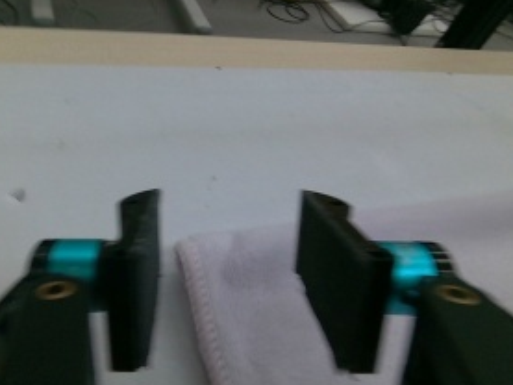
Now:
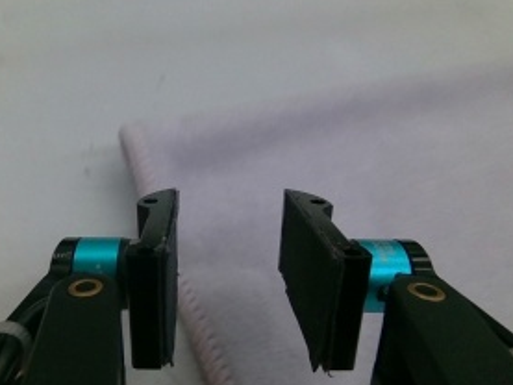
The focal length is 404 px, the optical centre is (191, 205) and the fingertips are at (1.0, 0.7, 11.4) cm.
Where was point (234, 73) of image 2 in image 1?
[280, 177]
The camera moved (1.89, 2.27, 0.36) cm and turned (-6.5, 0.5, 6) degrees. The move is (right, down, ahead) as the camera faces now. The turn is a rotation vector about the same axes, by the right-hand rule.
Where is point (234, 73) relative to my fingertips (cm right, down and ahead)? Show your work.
In image 1: (280, 177)
Lens distortion: small
Corrected for the turn = (280, 177) rotated by (6.5, -0.5, -6) degrees = (272, 121)
Disparity in y = 121 - 73 = 48 px
Pixels from centre = 121 - 205 = -84 px
Depth = (focal length × move down - pixels from centre × move ahead) / disparity = (404 × 2.27 - (-84) × 0.36) / 48 = (917.08 - (-30.24)) / 48 = 947.32 / 48 = 19.7 cm
Right of the camera = (x - centre x) × depth / focal length = (234 - 191) × 19.7 / 404 = 2.1 cm
Down from the camera = (y - centre y) × depth / focal length = (73 - 205) × 19.7 / 404 = -6.4 cm
Offset = (right, down, depth) - fingertips = (2.1, -6.4, 19.7) - (1.0, 0.7, 11.4) = (1.1, -7.1, 8.3) cm
Between the fingers? no
